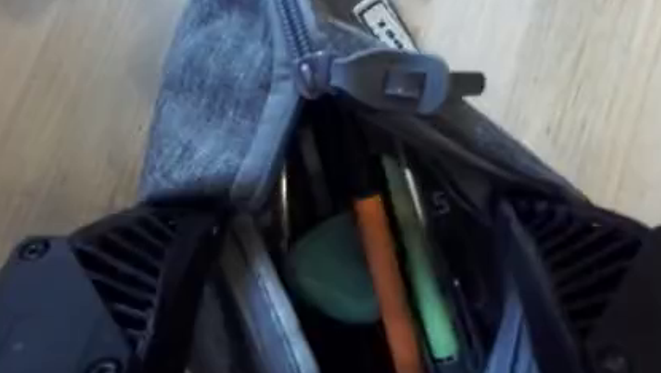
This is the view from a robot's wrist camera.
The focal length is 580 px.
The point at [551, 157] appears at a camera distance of 25.5cm.
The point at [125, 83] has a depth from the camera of 23.8cm.
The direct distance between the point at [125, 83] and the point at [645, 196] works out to 23.2cm.
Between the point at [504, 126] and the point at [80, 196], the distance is 17.8cm.
